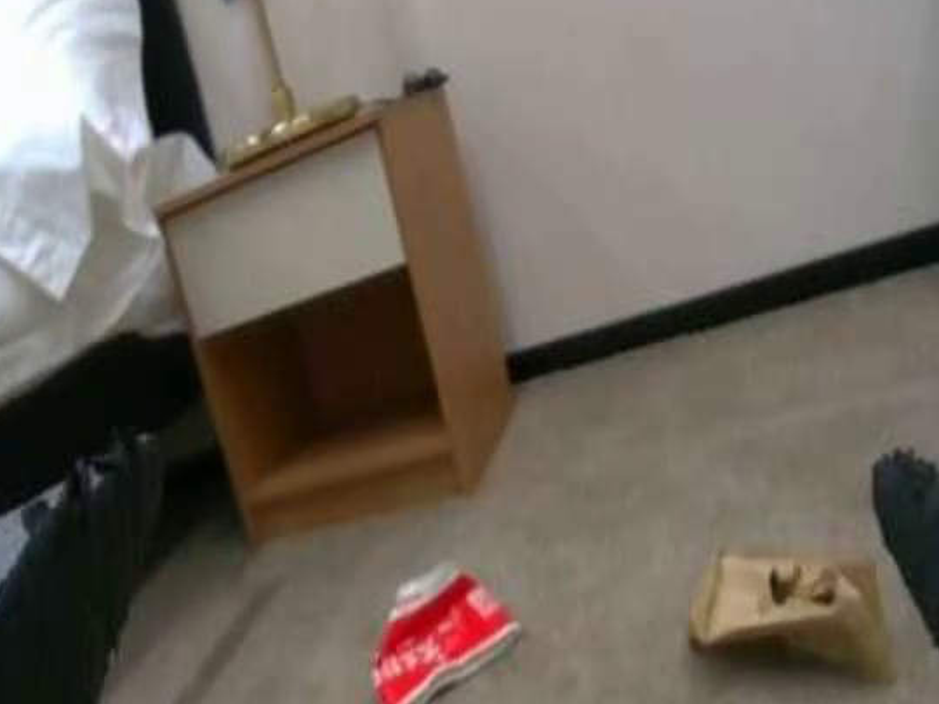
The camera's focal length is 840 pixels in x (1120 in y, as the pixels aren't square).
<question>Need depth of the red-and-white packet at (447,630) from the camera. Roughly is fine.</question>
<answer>From the lens, the red-and-white packet at (447,630) is about 36 in away.</answer>
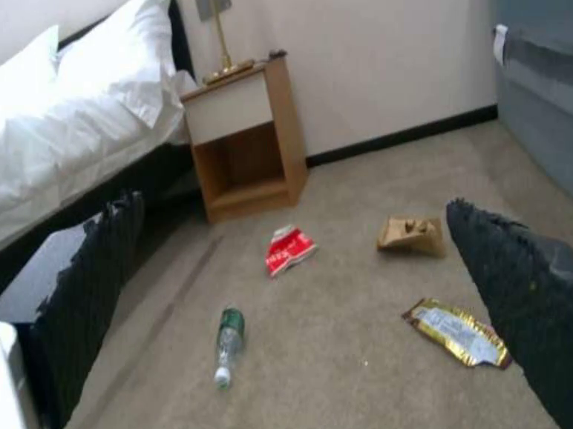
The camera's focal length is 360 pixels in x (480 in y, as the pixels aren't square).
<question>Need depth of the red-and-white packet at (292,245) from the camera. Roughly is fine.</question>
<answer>From the lens, the red-and-white packet at (292,245) is about 44 in away.</answer>
